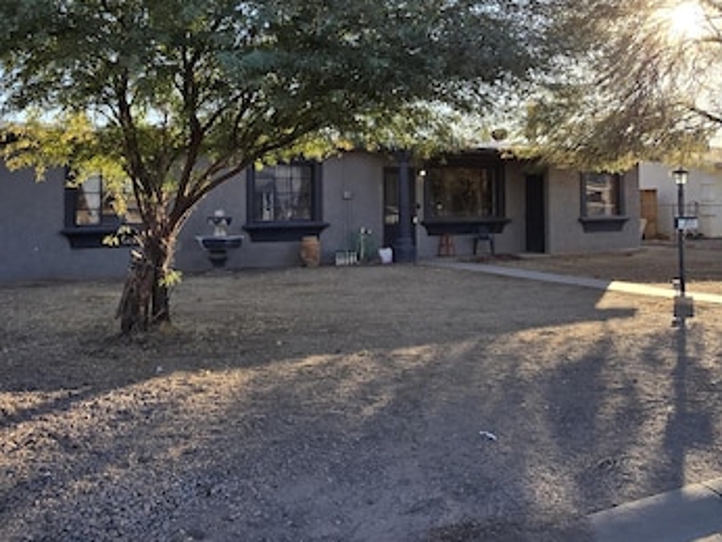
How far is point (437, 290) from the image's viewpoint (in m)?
13.6

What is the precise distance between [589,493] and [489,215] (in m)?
16.4

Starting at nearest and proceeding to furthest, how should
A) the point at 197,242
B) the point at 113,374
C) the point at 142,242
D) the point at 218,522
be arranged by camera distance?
1. the point at 218,522
2. the point at 113,374
3. the point at 142,242
4. the point at 197,242

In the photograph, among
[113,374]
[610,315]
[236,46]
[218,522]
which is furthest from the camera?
[610,315]

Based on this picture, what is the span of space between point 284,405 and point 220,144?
3224mm

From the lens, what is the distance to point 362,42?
6.17 m

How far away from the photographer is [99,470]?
486cm

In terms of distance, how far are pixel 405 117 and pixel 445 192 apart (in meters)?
12.2

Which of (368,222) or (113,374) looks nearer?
(113,374)

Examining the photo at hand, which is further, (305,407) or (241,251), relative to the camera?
(241,251)

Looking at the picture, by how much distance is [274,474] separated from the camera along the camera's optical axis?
4.87 m

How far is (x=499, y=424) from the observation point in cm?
586

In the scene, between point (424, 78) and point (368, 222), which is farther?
point (368, 222)

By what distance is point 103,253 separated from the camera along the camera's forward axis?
15867 mm

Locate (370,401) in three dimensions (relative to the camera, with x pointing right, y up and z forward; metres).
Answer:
(0.07, -0.99, 6.40)

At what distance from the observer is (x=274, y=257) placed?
694 inches

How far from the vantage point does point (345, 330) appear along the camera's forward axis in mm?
9640

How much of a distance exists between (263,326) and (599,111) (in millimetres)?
9408

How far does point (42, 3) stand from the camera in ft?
18.0

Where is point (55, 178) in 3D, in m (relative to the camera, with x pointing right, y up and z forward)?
(-5.81, 1.78, 15.29)

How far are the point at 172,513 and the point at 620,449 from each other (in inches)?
112

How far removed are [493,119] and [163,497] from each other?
489 centimetres

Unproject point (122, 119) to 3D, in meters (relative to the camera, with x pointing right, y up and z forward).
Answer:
(-2.27, 1.44, 7.58)
